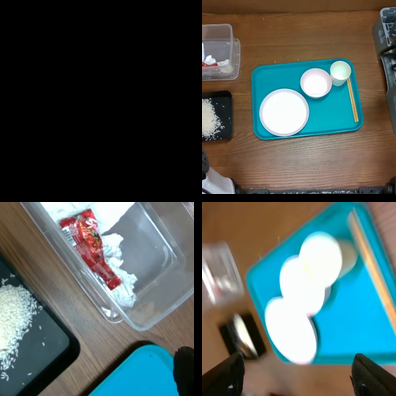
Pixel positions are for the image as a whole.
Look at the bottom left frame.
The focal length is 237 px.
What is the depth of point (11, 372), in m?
0.387
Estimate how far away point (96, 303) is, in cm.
41.8
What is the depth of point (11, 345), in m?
0.389
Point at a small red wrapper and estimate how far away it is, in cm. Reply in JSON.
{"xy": [90, 246], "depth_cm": 38.2}
